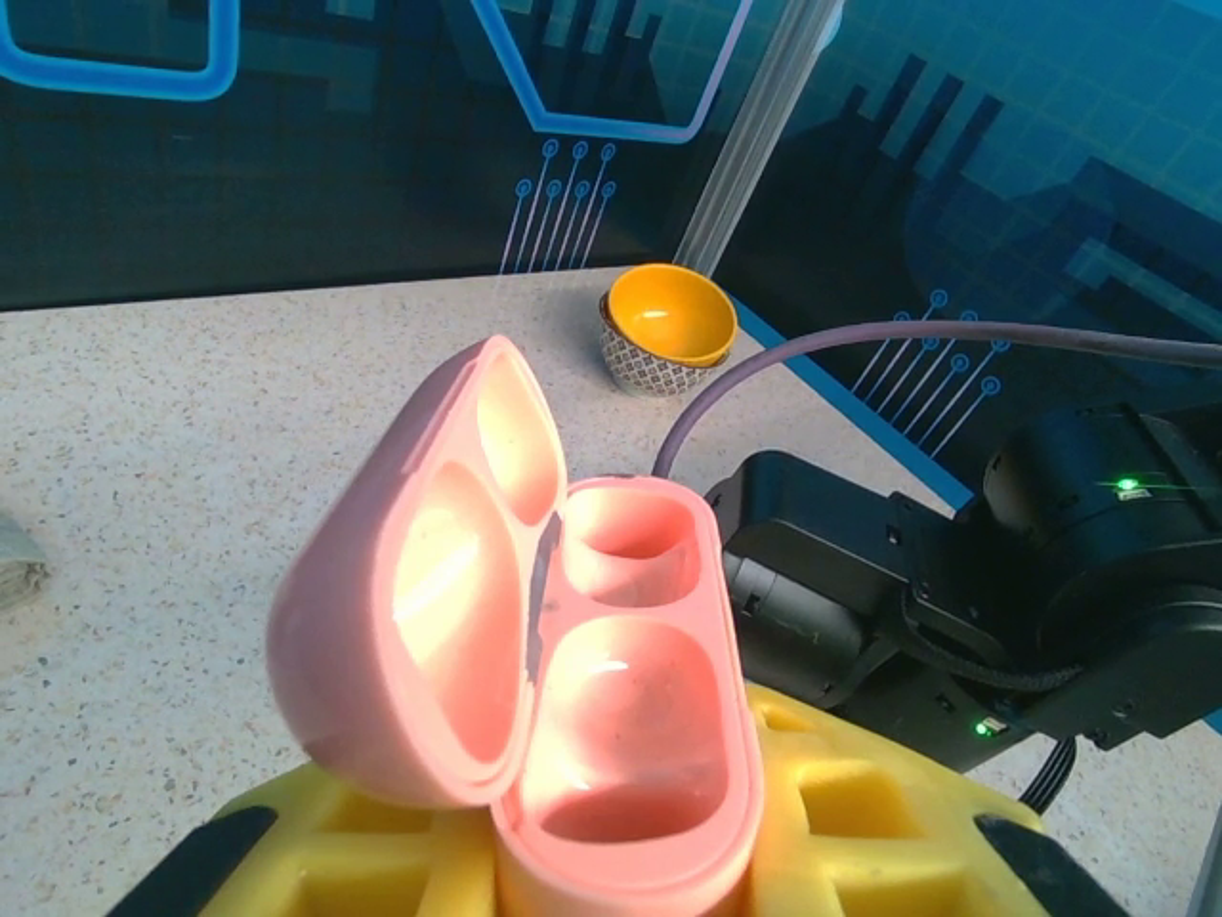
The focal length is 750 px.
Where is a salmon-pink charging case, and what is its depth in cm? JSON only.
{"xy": [503, 639], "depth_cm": 6.5}
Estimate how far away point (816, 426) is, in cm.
72.0
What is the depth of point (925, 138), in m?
0.707
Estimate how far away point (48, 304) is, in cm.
49.4
